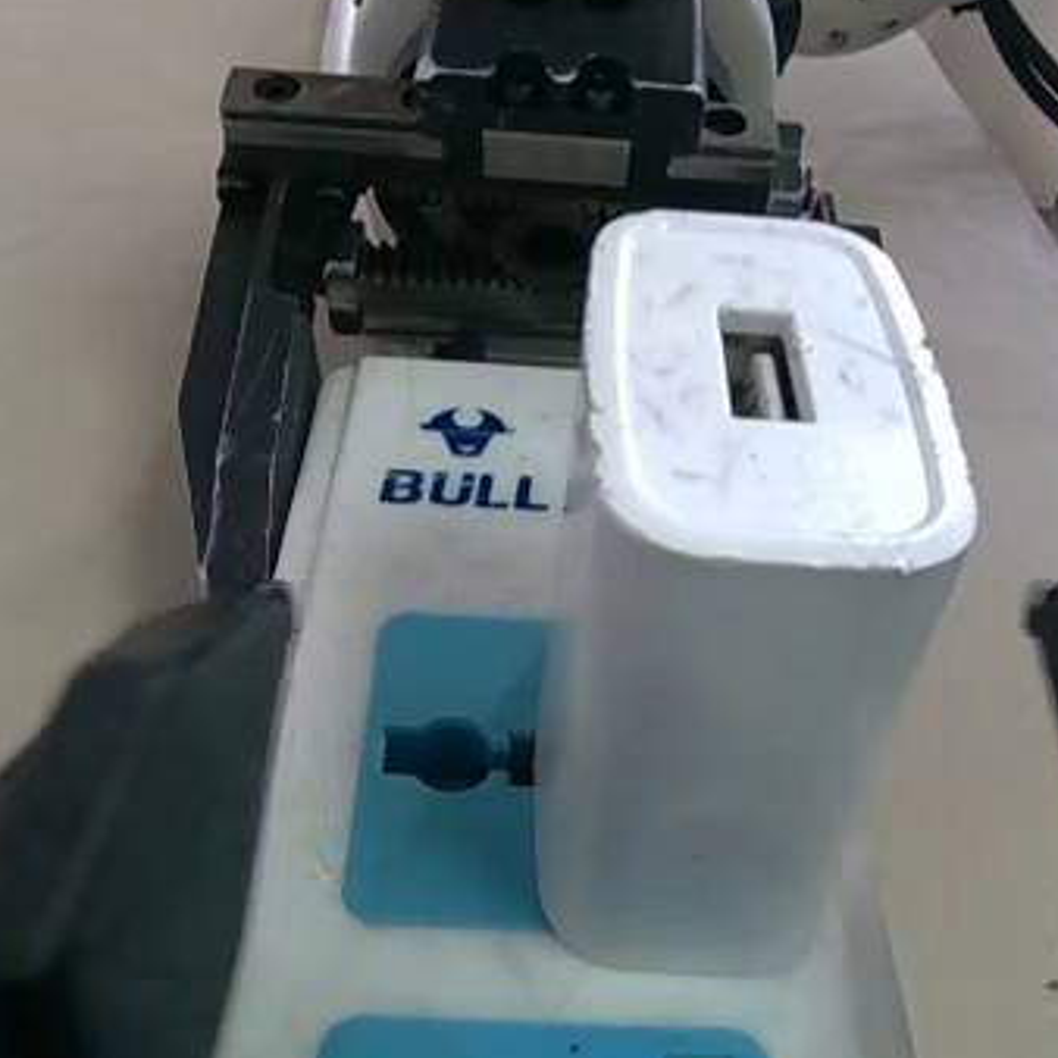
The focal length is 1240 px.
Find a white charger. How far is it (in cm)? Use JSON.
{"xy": [768, 527], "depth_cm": 7.3}
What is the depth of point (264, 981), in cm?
9.8
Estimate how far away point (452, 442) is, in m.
0.15
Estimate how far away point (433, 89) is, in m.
0.15
